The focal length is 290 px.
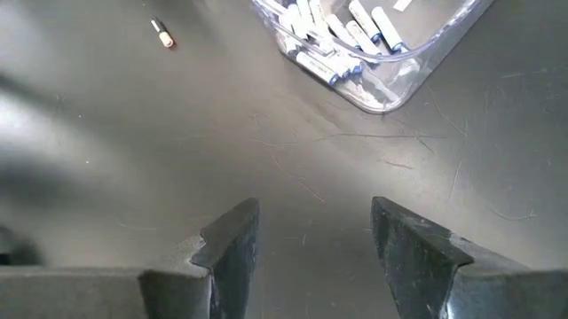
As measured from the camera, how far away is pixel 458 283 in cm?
6.0

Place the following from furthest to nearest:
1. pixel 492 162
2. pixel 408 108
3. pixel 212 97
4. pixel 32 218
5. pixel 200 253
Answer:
pixel 32 218, pixel 212 97, pixel 408 108, pixel 492 162, pixel 200 253

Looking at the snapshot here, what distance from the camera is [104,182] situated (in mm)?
324

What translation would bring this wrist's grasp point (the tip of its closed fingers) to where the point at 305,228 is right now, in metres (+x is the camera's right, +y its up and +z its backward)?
(0.007, -0.040, -0.140)

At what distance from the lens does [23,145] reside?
0.38 metres

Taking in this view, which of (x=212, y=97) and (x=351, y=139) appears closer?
(x=351, y=139)

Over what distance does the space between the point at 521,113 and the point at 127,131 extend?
0.38 m

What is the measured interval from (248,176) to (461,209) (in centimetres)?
18.0

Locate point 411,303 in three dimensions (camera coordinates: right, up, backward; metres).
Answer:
(0.035, -0.040, -0.079)

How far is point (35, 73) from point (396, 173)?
49.5 cm

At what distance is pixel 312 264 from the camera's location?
241 mm

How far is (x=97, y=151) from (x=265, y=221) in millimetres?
229

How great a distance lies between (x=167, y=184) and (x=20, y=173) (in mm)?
228

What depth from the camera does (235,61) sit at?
1.015 feet

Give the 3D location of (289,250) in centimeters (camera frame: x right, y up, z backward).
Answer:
(0.4, -7.8, -24.8)

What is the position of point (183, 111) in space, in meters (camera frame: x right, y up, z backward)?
(-0.112, 0.054, -0.314)

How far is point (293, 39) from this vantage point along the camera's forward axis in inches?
11.31

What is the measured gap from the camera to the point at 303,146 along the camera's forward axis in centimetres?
26.6

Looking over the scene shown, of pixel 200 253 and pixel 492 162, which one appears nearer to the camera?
pixel 200 253

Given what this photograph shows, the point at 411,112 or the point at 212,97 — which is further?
the point at 212,97

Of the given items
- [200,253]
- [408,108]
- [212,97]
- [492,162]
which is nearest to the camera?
[200,253]

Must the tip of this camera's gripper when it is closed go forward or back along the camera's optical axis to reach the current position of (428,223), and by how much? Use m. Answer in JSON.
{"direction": "back", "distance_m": 0.028}

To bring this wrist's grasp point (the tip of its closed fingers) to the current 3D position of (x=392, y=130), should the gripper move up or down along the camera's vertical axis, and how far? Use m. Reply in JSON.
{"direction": "up", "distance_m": 0.044}

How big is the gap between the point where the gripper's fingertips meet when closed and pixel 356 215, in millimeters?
142

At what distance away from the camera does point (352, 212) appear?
0.791ft

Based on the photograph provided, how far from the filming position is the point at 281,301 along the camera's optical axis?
0.24m

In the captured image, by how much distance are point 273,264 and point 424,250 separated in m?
0.20
